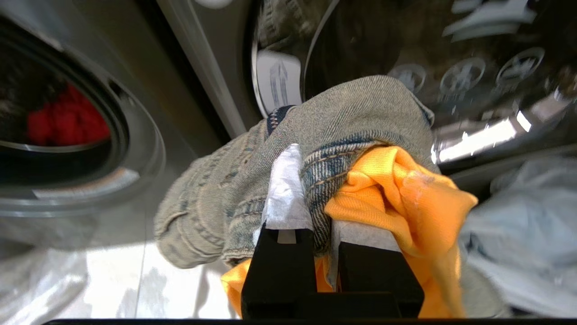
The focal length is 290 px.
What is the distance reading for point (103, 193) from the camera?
638 mm

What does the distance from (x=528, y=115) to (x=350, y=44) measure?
359 millimetres

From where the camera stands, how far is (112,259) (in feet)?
2.944

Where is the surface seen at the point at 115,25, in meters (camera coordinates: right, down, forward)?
(-0.185, -0.147, 0.311)

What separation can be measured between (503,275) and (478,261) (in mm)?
40

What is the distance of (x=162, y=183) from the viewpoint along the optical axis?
59.6 centimetres

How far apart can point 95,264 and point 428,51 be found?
104.4 centimetres

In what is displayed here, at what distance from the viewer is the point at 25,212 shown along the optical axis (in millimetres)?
633

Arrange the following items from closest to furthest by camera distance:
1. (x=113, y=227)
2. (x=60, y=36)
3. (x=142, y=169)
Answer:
(x=60, y=36), (x=142, y=169), (x=113, y=227)

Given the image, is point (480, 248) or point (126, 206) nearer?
point (480, 248)

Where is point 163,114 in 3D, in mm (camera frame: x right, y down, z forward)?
(-188, -72, 442)

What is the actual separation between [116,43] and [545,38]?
49.9 centimetres

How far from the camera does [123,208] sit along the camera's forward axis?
0.662 m

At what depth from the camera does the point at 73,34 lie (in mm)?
304

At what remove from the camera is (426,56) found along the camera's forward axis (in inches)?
13.77

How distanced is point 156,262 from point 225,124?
2.012 ft

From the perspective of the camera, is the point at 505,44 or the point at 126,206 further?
the point at 126,206

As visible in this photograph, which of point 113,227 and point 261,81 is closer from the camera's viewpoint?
point 261,81

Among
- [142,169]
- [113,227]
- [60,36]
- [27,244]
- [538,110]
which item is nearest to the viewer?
[60,36]

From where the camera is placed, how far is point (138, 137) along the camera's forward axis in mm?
518

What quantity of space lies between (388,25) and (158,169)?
1.564ft

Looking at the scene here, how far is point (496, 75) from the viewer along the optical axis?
0.387 meters

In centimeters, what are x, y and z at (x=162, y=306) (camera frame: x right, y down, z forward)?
(-35.2, 40.5, 81.6)
